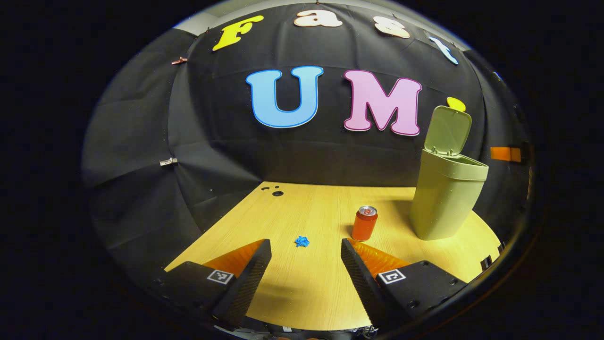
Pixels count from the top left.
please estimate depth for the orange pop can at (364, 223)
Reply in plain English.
The estimated depth of the orange pop can at (364, 223) from the camera is 0.36 meters.
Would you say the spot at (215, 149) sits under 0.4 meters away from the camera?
No
